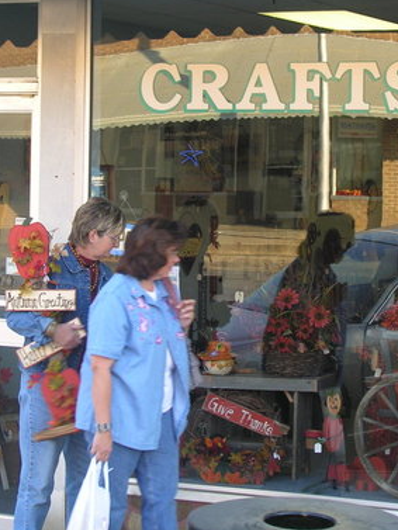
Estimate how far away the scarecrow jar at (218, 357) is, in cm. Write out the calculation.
Opposite edges: (216, 339), (216, 375)
Real size ≈ 16.9 cm
Apparent size = 375 - 339 = 36 px
Focal length ≈ 1880 px
Depth = focal length · real size / apparent size = 1880 · 16.9 / 36 = 882.6 cm
